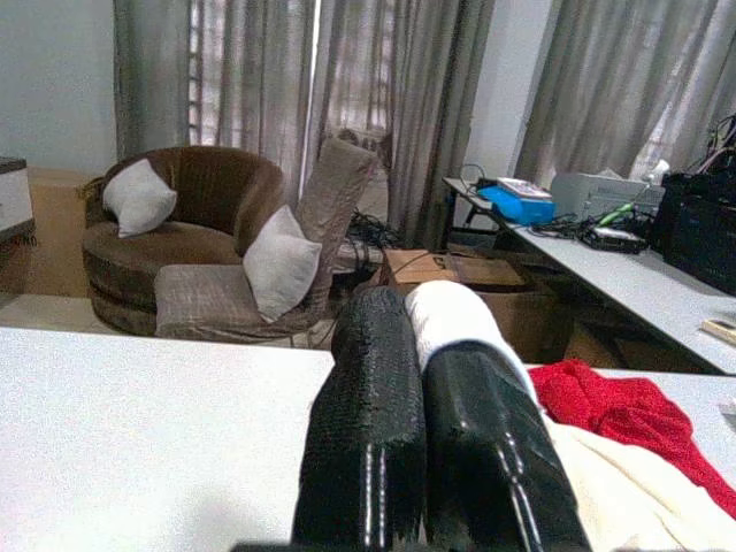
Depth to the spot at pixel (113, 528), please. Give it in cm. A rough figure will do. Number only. 34
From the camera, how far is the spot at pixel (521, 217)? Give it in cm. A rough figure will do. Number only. 137
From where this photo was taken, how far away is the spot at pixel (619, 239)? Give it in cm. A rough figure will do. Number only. 121
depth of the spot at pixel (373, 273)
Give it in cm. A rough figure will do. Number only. 168
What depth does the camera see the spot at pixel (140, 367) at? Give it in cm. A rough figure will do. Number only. 52
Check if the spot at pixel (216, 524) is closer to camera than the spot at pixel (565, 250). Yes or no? Yes.
